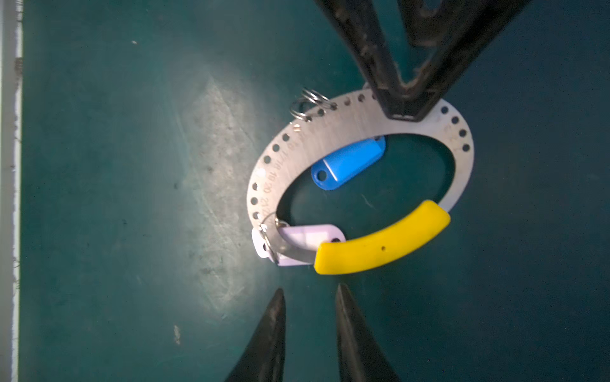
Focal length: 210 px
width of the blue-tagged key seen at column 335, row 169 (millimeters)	17
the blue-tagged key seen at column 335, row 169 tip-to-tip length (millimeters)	47
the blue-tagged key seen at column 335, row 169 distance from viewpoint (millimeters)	125
